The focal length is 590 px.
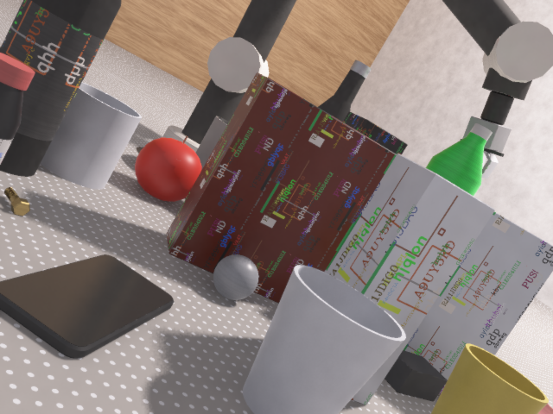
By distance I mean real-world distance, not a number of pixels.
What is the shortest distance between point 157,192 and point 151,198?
0.67 inches

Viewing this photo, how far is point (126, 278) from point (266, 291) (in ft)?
0.66

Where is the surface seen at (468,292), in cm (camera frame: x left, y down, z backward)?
(-20.4, 9.1, -63.1)

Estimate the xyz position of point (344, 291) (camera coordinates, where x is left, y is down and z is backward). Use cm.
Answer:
(-5.1, 6.3, -44.3)

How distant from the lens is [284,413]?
1.256 feet

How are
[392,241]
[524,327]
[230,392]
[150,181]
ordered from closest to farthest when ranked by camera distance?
1. [230,392]
2. [392,241]
3. [150,181]
4. [524,327]

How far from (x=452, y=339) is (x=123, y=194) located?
40.3 centimetres

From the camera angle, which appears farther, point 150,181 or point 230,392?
point 150,181

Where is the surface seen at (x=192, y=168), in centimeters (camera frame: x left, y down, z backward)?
(10.4, -4.7, -73.4)

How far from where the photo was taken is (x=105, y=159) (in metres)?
0.64

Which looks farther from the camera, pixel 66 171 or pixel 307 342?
pixel 66 171

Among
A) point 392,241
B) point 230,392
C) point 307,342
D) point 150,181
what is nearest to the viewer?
point 307,342

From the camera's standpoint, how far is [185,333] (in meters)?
0.45

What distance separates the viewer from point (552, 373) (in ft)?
3.81

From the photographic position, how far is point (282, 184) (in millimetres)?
594

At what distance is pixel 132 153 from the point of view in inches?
36.31

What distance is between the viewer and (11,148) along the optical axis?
0.55 meters

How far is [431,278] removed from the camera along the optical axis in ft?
1.58

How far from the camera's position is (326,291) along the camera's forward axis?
442 mm

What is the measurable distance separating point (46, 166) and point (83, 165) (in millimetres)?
39

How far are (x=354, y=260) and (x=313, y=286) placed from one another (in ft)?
0.23

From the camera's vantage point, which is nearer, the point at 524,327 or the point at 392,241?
the point at 392,241

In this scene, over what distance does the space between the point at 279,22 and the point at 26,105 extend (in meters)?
0.68
